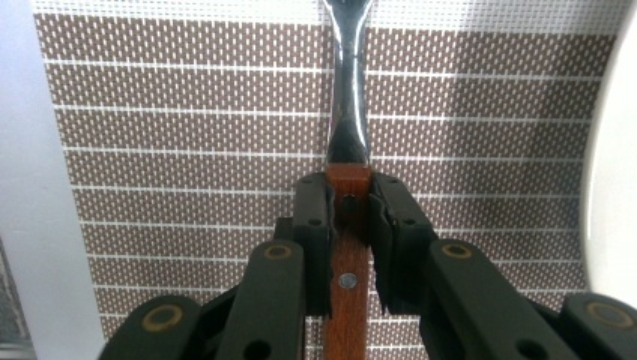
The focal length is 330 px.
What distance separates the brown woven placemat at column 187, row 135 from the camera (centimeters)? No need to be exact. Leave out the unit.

10

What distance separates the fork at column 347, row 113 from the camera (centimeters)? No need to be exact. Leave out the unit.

8

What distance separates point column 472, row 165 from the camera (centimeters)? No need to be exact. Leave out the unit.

11

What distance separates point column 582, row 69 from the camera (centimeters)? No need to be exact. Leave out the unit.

10

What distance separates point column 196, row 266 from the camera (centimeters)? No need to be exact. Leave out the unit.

12

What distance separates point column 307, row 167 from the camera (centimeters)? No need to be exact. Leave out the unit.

10

